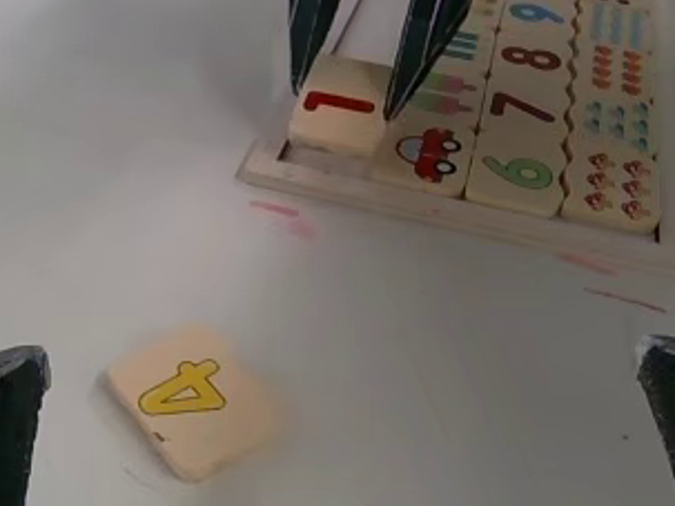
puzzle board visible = YES
